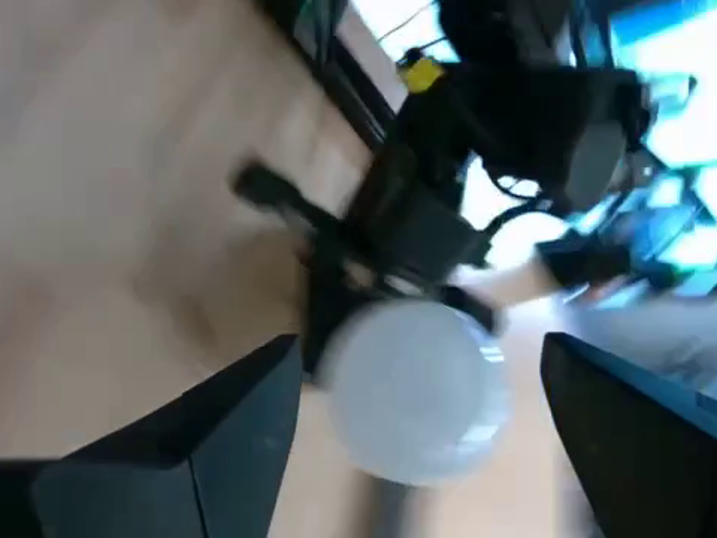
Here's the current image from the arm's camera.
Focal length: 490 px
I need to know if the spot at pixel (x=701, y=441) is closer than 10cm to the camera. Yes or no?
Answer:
Yes
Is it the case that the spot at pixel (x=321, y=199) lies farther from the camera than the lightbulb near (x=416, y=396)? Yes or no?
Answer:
Yes
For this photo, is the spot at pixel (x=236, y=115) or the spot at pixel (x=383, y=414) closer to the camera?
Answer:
spot at pixel (x=383, y=414)
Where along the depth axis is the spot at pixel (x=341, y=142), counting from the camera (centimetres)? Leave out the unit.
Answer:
60.6
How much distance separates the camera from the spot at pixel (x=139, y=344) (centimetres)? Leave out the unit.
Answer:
36.0
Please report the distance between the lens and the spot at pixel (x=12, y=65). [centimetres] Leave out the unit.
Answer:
31.3
